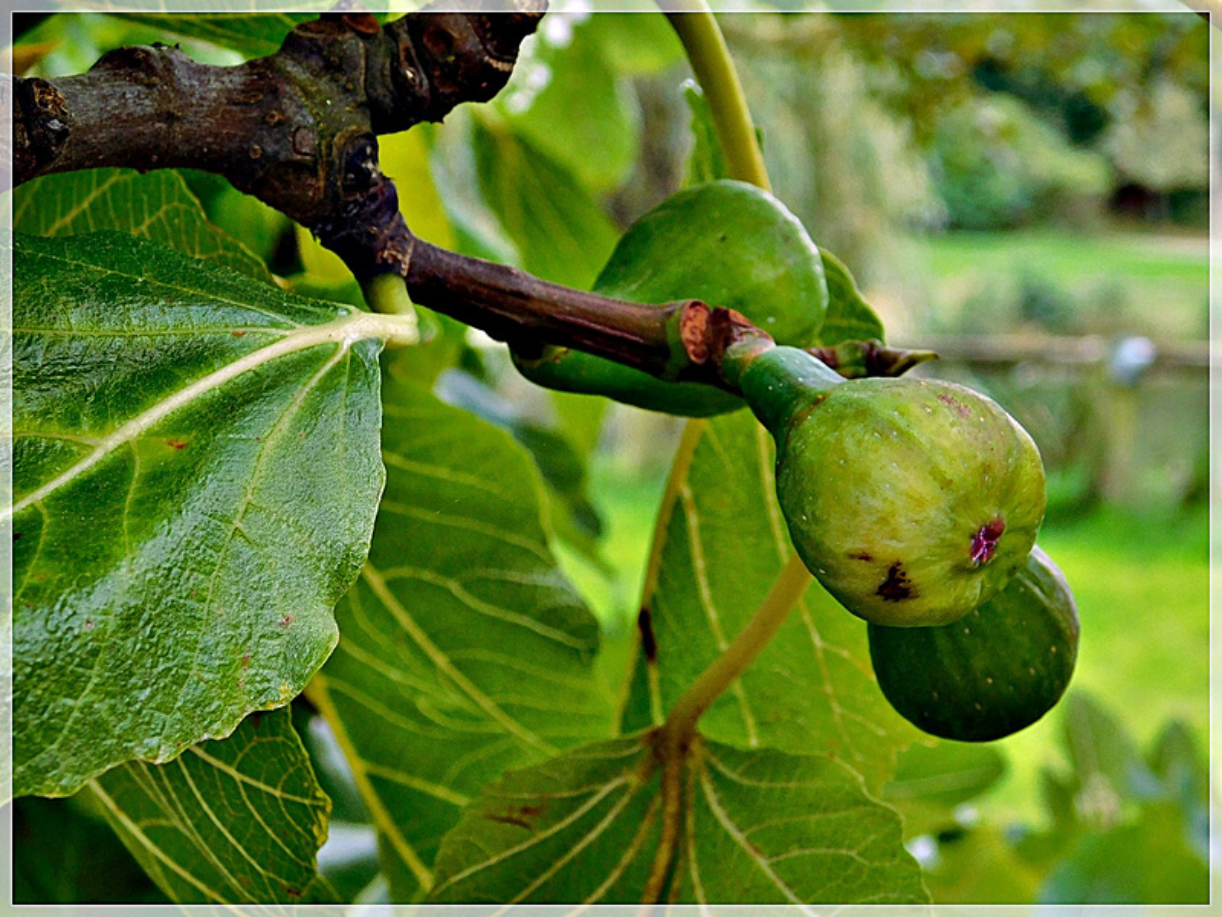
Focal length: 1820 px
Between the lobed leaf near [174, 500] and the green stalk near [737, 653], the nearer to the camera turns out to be the lobed leaf.
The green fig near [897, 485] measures 3.5 cm across.
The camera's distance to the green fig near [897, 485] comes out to 25.5 cm.
